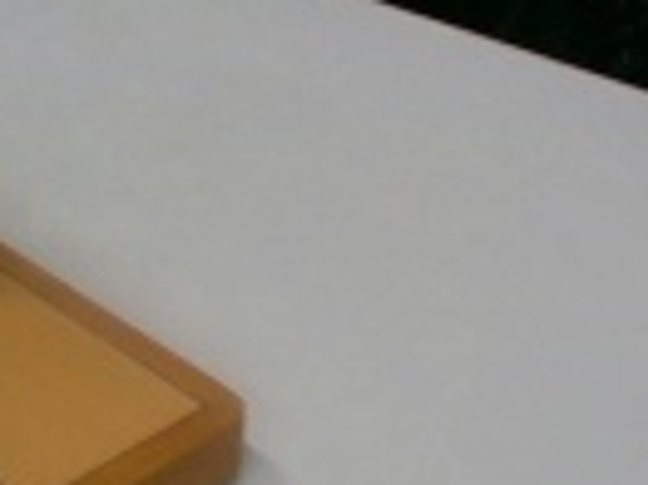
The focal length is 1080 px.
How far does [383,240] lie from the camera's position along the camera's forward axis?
376 millimetres

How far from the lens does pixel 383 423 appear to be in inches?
11.31

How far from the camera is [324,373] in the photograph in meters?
0.304

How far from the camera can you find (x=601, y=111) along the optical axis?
0.503 metres

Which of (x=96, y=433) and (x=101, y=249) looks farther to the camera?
(x=101, y=249)

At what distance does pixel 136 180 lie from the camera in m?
0.399

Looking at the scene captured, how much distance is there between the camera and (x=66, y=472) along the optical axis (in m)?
0.225

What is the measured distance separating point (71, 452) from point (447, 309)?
14.6 cm

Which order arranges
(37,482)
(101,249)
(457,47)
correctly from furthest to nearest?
(457,47)
(101,249)
(37,482)

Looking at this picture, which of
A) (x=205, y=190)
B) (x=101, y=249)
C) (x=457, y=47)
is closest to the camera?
(x=101, y=249)

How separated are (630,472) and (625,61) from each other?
1.808 m

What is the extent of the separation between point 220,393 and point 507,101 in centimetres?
29.0

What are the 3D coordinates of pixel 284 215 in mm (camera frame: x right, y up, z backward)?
(-15, 9, -387)

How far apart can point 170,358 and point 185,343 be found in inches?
1.73

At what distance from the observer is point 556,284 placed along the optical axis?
14.18 inches

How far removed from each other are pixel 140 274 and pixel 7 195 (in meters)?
0.072

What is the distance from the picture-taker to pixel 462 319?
1.103ft

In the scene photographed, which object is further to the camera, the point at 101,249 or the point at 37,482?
the point at 101,249

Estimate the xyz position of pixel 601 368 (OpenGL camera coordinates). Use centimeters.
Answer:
(8.0, -3.8, -32.0)

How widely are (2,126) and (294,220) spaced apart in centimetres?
13.3

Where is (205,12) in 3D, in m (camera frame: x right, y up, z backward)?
(-0.064, 0.121, -0.583)

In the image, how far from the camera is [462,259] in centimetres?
37.0
